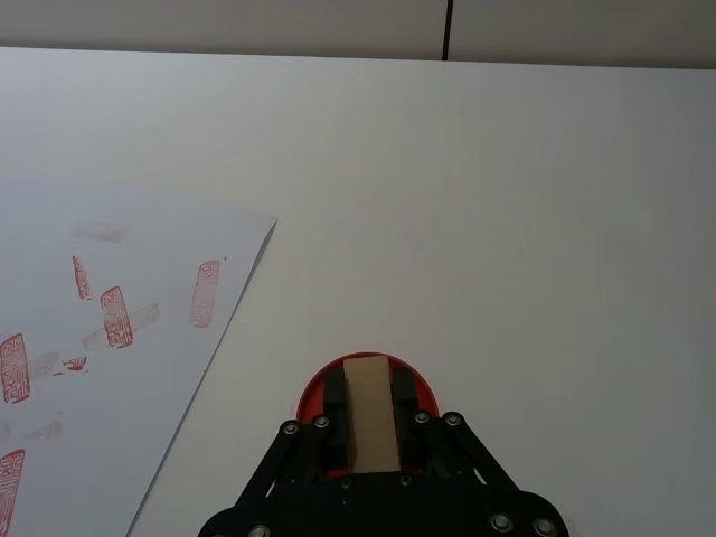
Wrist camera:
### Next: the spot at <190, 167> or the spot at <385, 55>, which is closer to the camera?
The spot at <190, 167>

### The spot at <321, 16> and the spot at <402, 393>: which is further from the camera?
The spot at <321, 16>

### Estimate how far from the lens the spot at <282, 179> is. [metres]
0.295 metres

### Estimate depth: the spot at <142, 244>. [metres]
0.271 metres

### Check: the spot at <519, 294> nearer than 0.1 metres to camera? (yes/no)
No

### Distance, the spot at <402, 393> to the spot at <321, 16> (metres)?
0.314 metres

